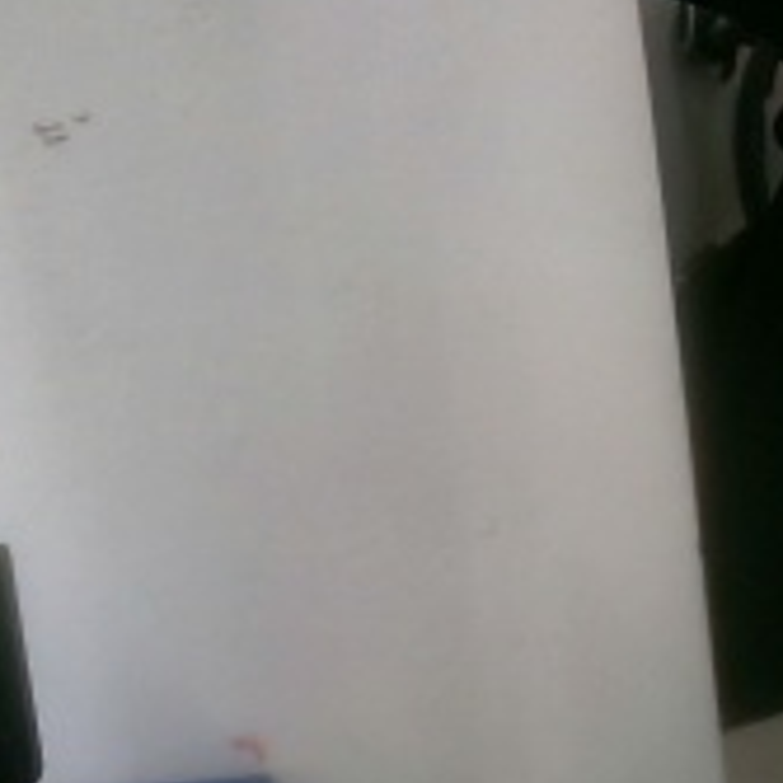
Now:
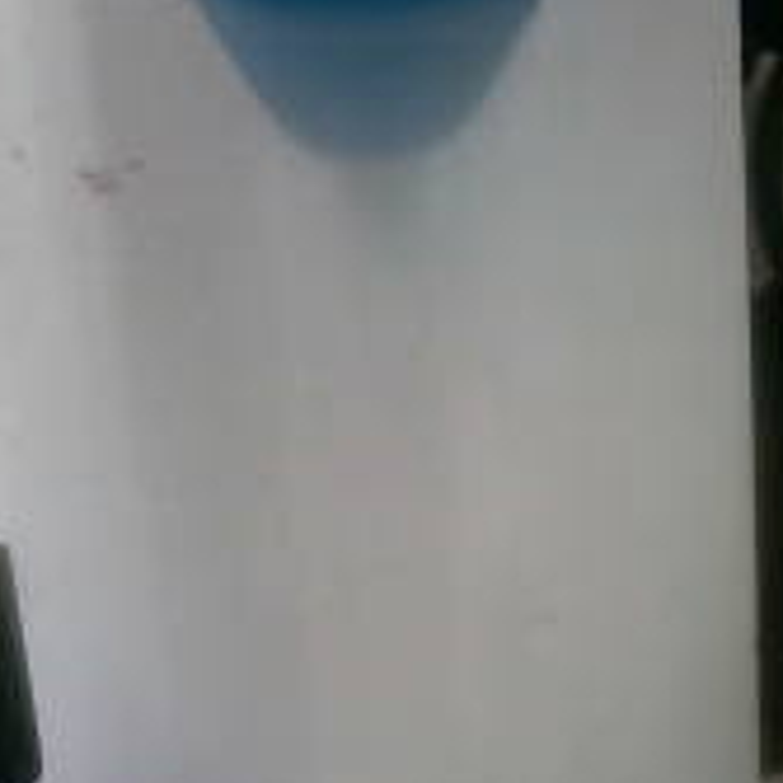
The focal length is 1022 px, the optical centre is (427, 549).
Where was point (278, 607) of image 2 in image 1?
[237, 531]
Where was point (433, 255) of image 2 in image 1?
[361, 184]
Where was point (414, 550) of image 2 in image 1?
[362, 469]
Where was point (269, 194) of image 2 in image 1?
[206, 136]
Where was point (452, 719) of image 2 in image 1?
[409, 635]
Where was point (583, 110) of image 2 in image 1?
[491, 37]
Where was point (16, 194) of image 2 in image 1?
out of view
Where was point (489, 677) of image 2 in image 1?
[442, 591]
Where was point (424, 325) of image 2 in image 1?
[357, 251]
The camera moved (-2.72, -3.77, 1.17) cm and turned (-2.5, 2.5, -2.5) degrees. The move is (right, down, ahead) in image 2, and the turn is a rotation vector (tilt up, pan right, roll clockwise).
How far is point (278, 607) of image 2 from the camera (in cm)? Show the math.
Same point in image 1: (237, 531)
Lens distortion: small
With the camera's turn undone = (237, 531) rotated by (2.5, -2.5, 2.5) degrees = (192, 477)
Shift in y = 477 - 607 = -130 px
Pixels from centre = 477 - 549 = -72 px
Depth = (focal length · move down - pixels from centre · move ahead) / shift = (1022 · (-3.77) - (-72) · 1.17) / (-130) = (-3852.94 - (-84.24)) / (-130) = -3768.7 / (-130) = 29.0 cm
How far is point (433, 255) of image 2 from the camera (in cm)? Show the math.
Same point in image 1: (361, 184)
Lens distortion: small
With the camera's turn undone = (361, 184) rotated by (2.5, -2.5, 2.5) degrees = (332, 128)
Shift in y = 128 - 255 = -127 px
Pixels from centre = 128 - 549 = -421 px
Depth = (focal length · move down - pixels from centre · move ahead) / shift = (1022 · (-3.77) - (-421) · 1.17) / (-127) = (-3852.94 - (-492.57)) / (-127) = -3360.37 / (-127) = 26.5 cm
